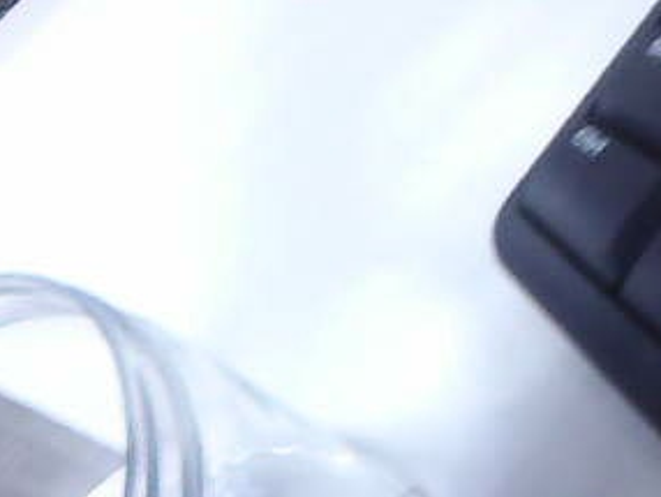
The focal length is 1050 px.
Tell me how far into the scene pixel (x=629, y=389) sits, measured from the camera.
Roughly 13.9 centimeters.
Depth of pixel (x=70, y=269) from the viewer?
Roughly 26.6 centimeters.
How far apart, point to point, are pixel (x=629, y=389) and pixel (x=227, y=290)?
Roughly 10.7 centimeters.
Roughly how far is pixel (x=153, y=139) from pixel (x=606, y=408) in the actual scene?
Roughly 15.3 centimeters.
I want to know how far pixel (x=70, y=269) is from pixel (x=160, y=188).
Roughly 3.0 centimeters.
camera distance: pixel (x=153, y=139) less than pixel (x=227, y=290)? Write 1 for yes and 0 for no.
0
Need the closer of pixel (x=544, y=8) and pixel (x=606, y=408) to the camera.
Pixel (x=606, y=408).
Please report the distance between the lens and pixel (x=160, y=188).
Roughly 26.0 centimeters.
